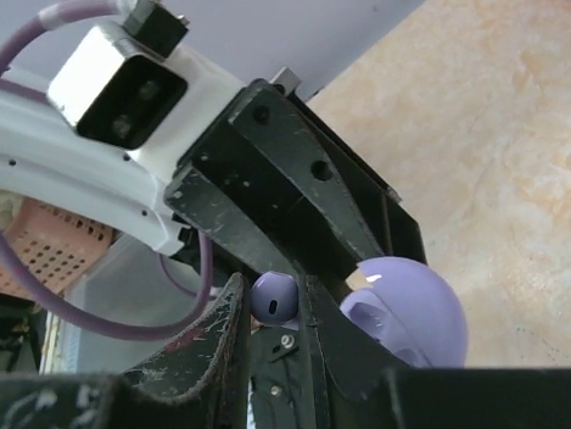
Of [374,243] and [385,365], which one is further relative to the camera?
[374,243]

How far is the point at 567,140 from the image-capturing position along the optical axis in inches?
15.62

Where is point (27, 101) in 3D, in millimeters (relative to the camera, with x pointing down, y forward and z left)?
(-76, 323, 174)

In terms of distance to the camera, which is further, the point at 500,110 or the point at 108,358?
the point at 108,358

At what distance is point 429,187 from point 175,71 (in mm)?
332

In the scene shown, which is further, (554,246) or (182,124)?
(554,246)

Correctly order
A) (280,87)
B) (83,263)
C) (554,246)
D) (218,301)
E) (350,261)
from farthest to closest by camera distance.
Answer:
(83,263) > (554,246) > (350,261) > (280,87) > (218,301)

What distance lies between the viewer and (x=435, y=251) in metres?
0.436

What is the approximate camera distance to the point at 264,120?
19.3 cm

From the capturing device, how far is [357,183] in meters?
0.209

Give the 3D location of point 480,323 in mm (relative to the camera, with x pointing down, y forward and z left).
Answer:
(88, 379, -157)

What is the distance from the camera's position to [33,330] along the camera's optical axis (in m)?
2.607

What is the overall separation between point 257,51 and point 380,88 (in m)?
0.203

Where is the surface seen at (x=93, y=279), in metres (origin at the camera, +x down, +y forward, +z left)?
(0.120, 0.879, 0.353)

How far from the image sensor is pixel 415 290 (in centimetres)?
14.0

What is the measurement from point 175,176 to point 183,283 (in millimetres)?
492

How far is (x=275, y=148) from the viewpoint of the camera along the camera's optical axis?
19.2cm

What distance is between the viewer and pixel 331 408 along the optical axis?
0.048m

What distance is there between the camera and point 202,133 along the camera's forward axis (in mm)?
211

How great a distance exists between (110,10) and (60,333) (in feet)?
2.633

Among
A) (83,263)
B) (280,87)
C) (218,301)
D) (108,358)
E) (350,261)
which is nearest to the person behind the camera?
(218,301)

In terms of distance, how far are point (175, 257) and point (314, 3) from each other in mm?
409

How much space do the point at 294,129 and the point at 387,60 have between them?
0.460 metres
